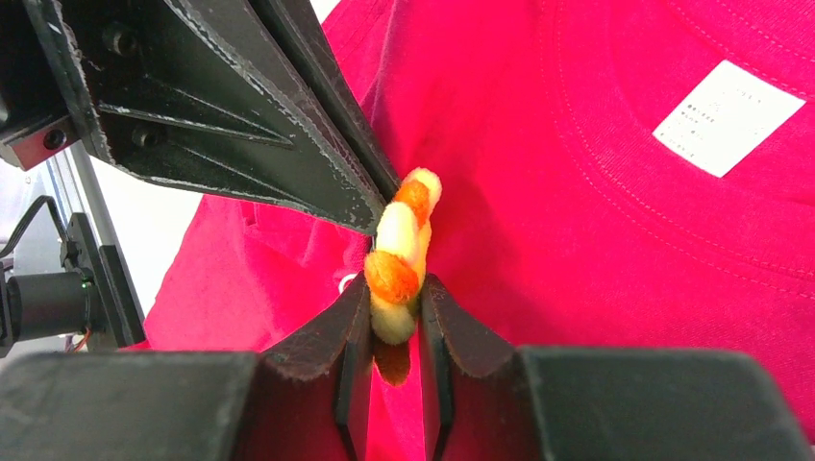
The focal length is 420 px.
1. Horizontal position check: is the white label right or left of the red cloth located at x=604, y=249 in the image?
right
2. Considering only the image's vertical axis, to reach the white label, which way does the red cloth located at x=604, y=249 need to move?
up
